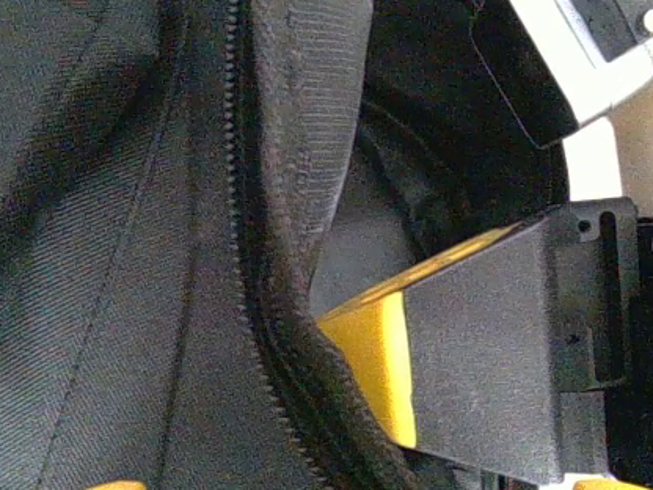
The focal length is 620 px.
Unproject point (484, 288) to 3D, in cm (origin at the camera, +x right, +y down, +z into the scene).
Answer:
(3.4, 0.9, 13.1)

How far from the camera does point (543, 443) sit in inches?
5.13

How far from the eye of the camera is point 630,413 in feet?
0.412

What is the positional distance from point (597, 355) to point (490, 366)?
25mm

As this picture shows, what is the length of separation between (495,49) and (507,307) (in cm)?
6.8

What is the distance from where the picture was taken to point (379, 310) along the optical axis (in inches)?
5.30

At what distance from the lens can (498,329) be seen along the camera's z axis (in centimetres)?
13.1

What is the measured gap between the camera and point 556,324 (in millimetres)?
130

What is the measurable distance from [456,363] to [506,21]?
0.266 feet

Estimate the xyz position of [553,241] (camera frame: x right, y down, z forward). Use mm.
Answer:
(49, -1, 132)

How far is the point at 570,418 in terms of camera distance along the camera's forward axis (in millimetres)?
132

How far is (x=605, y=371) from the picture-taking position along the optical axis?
0.135m

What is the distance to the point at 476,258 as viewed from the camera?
5.18 inches

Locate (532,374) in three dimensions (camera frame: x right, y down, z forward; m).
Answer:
(0.045, 0.028, 0.130)

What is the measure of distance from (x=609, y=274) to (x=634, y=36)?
0.170 ft

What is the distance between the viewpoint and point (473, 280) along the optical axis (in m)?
0.132
